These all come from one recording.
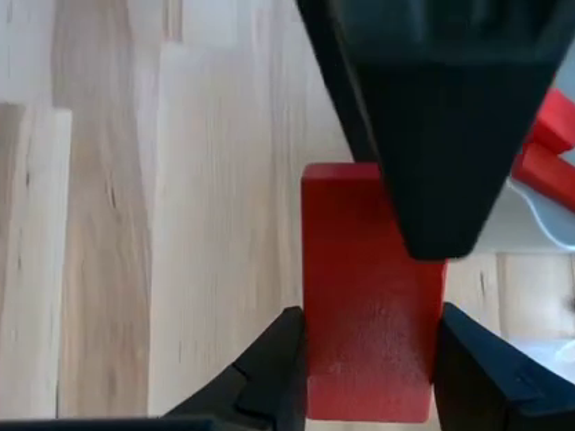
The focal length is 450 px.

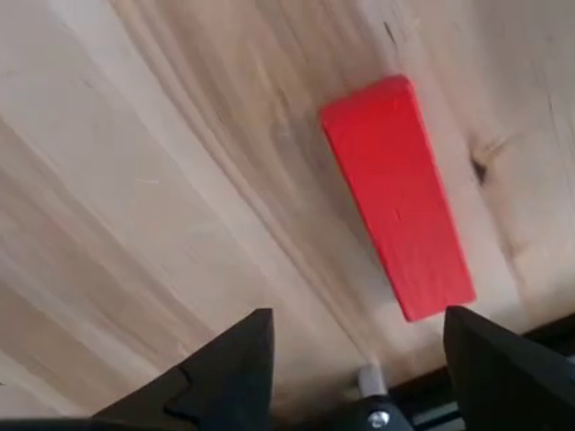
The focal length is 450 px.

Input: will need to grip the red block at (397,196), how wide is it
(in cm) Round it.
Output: Roughly 3 centimetres
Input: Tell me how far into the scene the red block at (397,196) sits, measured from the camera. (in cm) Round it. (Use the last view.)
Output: Roughly 15 centimetres
